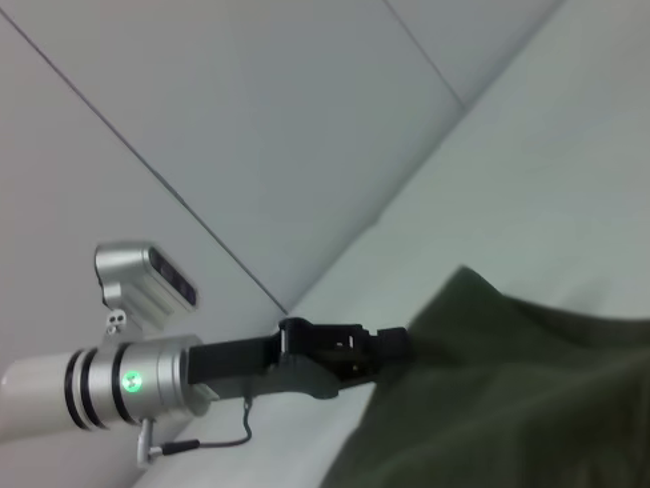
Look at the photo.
Which is the closer of the two, the point at x=388, y=194 or the point at x=77, y=94?
Answer: The point at x=77, y=94
I want to know how far the point at x=60, y=180 is from the camera.
Answer: About 900 millimetres
Camera distance of the point at x=465, y=40?
Answer: About 1118 millimetres
Camera distance of the point at x=321, y=158?
Answer: About 1022 millimetres
Checking: how far is the point at x=388, y=194 from the point at x=465, y=40?
Answer: About 250 millimetres
how about the point at x=578, y=210, is it farther than 1500 millimetres from the camera
Answer: No
How much distance separates the camera from the point at x=410, y=42?
Answer: About 1083 millimetres
What distance separates the point at x=77, y=94 from the point at x=410, y=42?
Answer: About 435 millimetres
